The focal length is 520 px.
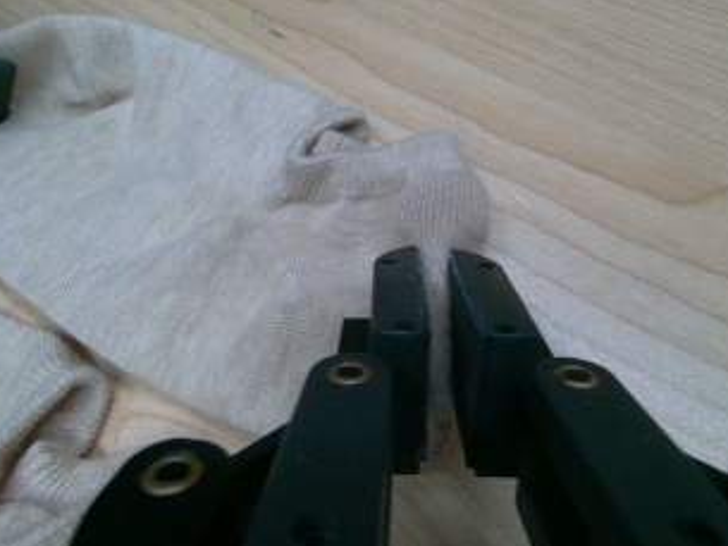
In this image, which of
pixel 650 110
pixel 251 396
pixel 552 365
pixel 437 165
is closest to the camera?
pixel 552 365

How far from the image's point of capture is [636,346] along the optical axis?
0.105 meters

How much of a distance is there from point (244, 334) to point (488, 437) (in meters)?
0.047

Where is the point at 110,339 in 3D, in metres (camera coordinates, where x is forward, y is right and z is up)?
(0.100, -0.047, -0.013)

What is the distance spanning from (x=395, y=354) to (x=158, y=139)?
9.6 cm

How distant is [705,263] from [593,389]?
0.069 metres

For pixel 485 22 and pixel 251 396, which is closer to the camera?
pixel 251 396

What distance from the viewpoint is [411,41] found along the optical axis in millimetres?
157

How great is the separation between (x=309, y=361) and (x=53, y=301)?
0.178 feet

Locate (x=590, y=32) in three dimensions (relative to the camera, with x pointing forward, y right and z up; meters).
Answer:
(0.151, 0.068, 0.072)

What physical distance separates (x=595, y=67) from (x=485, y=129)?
0.039m

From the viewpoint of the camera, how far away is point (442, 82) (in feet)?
0.484

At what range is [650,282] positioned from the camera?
4.37 inches

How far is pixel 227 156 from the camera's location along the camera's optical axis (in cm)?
12.7

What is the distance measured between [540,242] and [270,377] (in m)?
0.068

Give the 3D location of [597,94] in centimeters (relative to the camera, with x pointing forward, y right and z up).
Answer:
(13.9, 6.4, 4.9)

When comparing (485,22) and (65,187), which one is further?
(485,22)

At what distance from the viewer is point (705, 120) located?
131 millimetres

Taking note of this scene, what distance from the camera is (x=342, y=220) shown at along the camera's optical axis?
111mm

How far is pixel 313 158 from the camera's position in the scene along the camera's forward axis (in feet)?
0.381

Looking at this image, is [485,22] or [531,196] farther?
[485,22]

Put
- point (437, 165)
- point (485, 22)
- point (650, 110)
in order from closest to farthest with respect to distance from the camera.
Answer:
point (437, 165) < point (650, 110) < point (485, 22)

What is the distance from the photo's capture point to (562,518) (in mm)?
60
